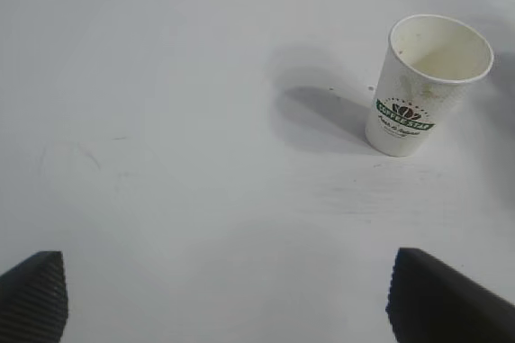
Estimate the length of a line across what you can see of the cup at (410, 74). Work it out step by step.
Physical span ~ 7.5 cm
Endpoints: (386, 53), (450, 111)
Apparent span = sqrt((450 - 386)**2 + (111 - 53)**2) = 86 px
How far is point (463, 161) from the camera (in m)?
0.47
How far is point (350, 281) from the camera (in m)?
0.39
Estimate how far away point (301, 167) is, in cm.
45.5
